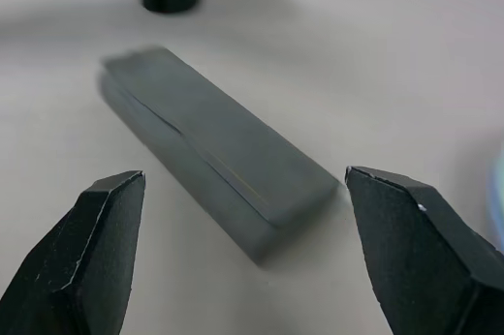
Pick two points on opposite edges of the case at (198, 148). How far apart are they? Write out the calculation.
Actual size ≈ 5.2 cm
Opposite edges: (172, 174), (242, 105)
Size in pixels = √((242 − 172)² + (174 − 105)²) = 98 px
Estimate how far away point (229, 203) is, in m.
0.17
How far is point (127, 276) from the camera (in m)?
0.09
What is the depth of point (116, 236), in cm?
7.8
